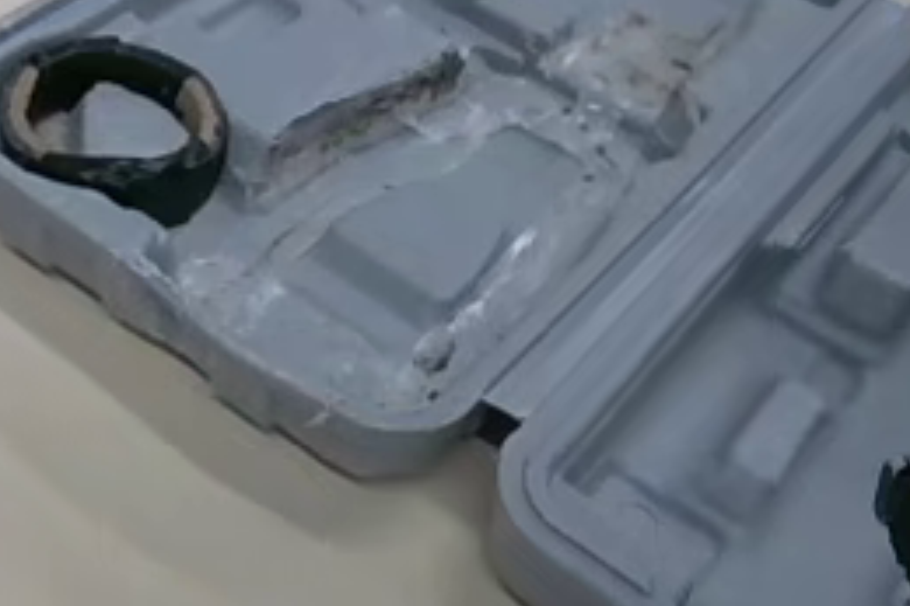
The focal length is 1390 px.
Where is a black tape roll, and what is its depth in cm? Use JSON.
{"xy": [50, 82], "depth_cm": 26.7}
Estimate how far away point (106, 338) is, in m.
0.248
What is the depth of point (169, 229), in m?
0.258
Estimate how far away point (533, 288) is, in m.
0.253
